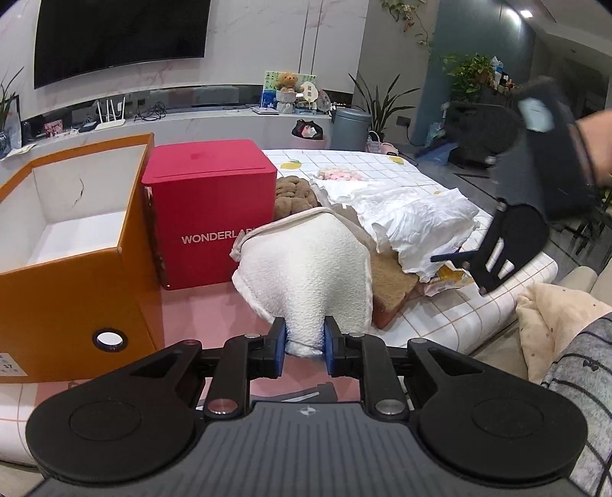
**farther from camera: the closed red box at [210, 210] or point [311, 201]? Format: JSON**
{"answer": "point [311, 201]"}

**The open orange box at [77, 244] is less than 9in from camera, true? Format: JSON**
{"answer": false}

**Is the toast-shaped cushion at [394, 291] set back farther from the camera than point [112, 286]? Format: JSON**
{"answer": true}

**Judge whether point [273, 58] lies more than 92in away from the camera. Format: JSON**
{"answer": false}

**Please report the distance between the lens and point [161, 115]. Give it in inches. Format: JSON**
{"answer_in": 56.4}

